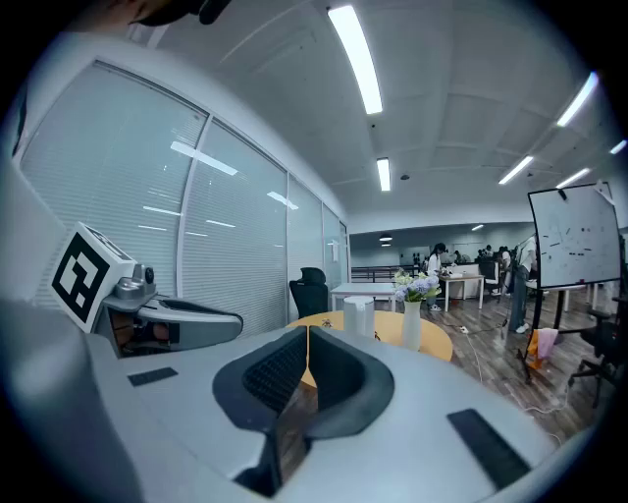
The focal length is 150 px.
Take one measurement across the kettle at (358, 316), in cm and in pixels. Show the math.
True size ≈ 11.7 cm
Endpoints: (344, 316), (374, 316)
Apparent size = 374 - 344 = 30 px
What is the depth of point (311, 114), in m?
1.81
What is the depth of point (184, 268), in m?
0.70
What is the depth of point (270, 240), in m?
1.40
